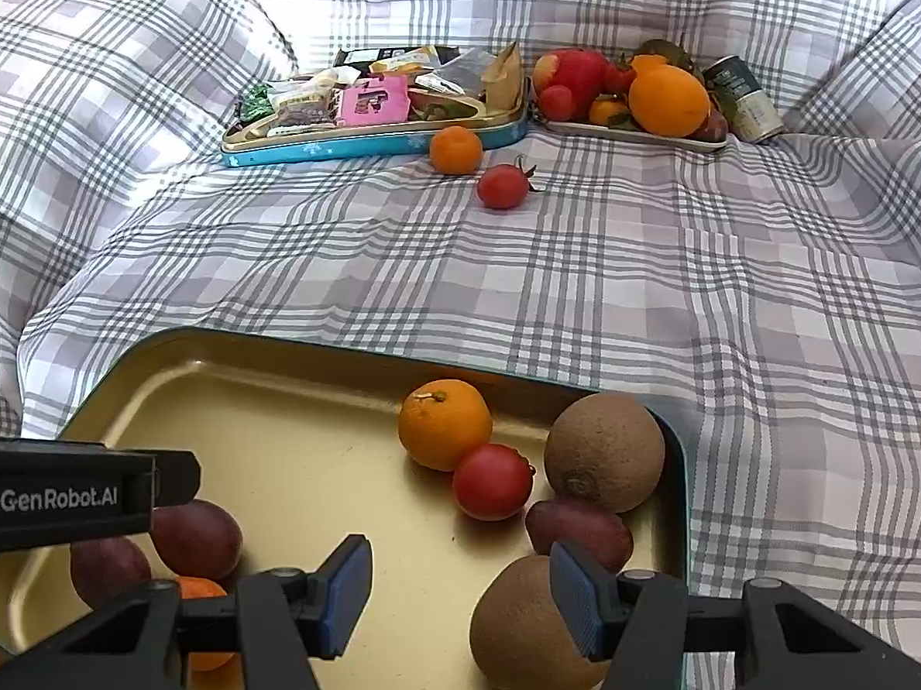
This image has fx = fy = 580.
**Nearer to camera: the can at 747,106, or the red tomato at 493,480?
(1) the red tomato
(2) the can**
1

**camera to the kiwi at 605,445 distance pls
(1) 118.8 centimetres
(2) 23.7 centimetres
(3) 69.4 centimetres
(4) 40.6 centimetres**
2

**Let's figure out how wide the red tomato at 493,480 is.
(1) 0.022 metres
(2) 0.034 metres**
2

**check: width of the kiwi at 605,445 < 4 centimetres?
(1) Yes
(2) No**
2

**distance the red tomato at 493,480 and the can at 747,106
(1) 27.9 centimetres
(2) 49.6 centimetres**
2

